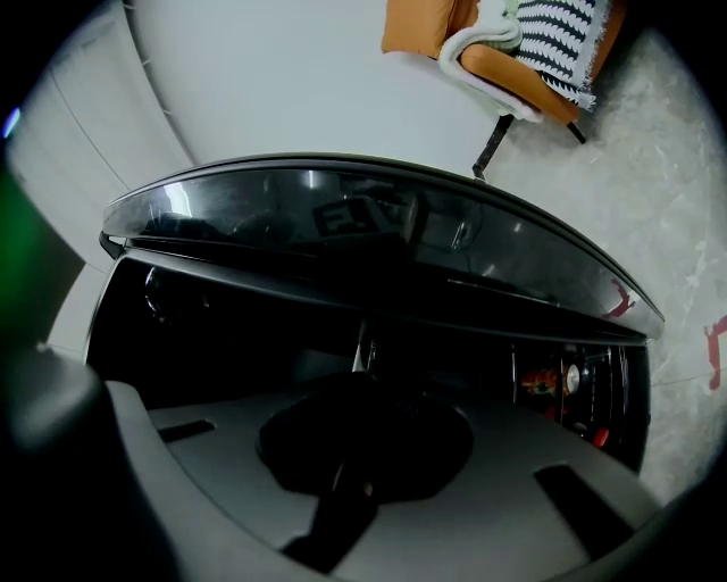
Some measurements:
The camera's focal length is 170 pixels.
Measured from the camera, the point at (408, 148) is 97.2 cm away.
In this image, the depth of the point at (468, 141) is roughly 82.7 cm.
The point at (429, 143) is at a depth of 91.2 cm.
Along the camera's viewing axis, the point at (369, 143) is 98.6 cm out.
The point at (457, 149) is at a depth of 89.9 cm.
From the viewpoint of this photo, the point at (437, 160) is 100.8 cm away.
